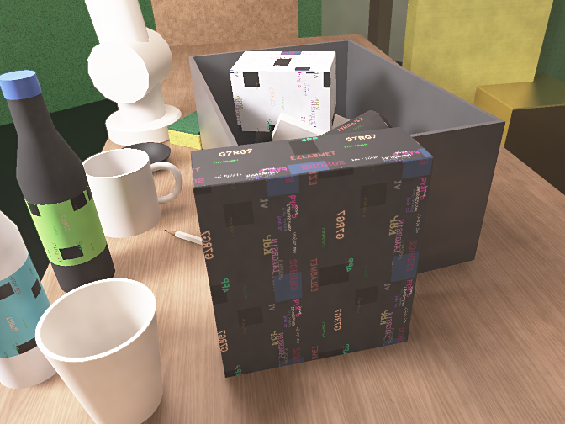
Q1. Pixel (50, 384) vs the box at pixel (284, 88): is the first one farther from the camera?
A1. No

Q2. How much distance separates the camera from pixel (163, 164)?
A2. 60.9cm

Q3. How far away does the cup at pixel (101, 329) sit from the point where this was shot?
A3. 39.4cm

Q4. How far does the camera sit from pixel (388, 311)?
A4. 40.8cm

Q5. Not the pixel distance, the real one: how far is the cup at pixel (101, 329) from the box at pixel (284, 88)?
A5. 34.3cm

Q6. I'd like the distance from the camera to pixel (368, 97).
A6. 71.1cm

